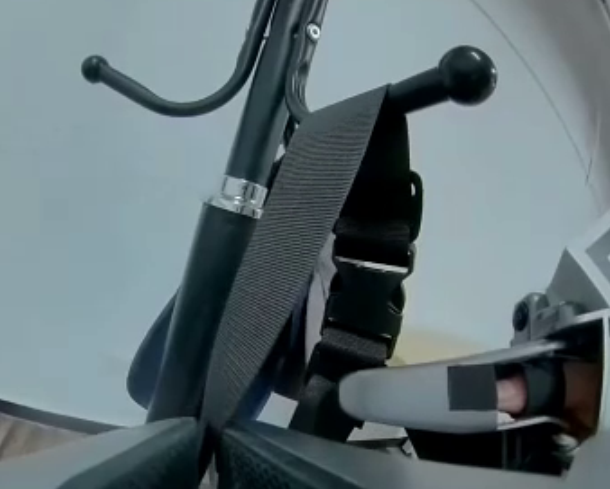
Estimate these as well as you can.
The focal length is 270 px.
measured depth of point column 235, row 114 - 28 inches
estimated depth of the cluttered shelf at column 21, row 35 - not in view
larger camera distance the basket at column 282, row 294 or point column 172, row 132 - not in frame
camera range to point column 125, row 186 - 24 inches
